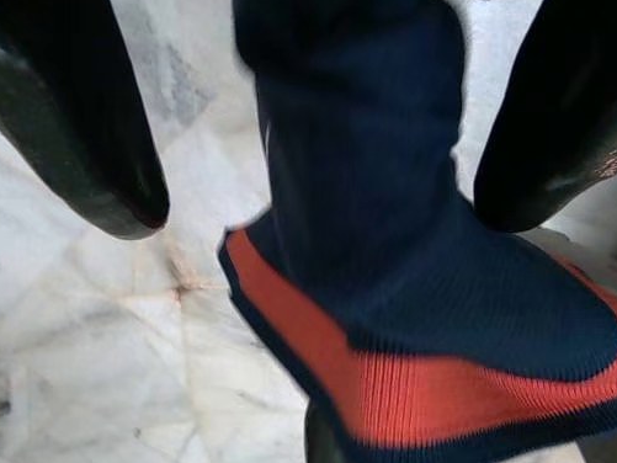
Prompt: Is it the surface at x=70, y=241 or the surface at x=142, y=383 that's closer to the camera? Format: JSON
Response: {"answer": "surface at x=70, y=241"}

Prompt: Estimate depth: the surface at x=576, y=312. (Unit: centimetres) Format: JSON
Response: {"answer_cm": 10.6}

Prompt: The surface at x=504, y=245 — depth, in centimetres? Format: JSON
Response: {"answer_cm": 10.5}

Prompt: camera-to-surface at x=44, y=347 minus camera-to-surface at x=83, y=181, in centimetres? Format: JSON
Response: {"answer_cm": 91.0}

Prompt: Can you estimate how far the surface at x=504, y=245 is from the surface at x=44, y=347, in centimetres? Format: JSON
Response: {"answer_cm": 107.7}

